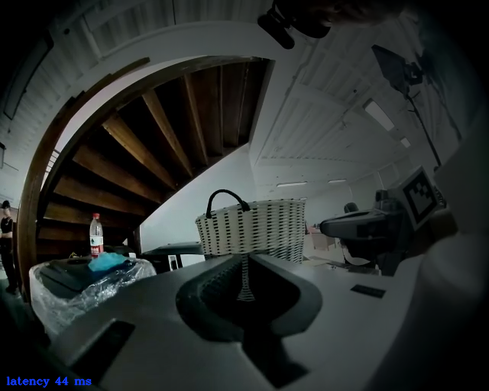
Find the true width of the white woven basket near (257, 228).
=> 0.137 meters
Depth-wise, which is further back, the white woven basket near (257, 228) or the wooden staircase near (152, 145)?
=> The wooden staircase
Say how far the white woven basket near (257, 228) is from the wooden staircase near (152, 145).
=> 1.091 meters
